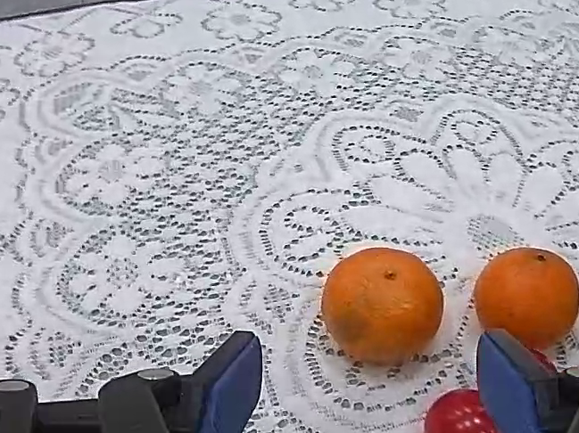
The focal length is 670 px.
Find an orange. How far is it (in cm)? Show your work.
Pixel: (381, 306)
Edges: (321, 306), (443, 306)
Apparent size = 443 − 321 = 122 px
Actual size ≈ 4.7 cm
Depth = focal length × actual size / apparent size = 670 × 4.7 / 122 = 25.8 cm
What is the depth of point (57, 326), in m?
0.259
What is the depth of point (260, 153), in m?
0.362
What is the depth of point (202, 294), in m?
0.283
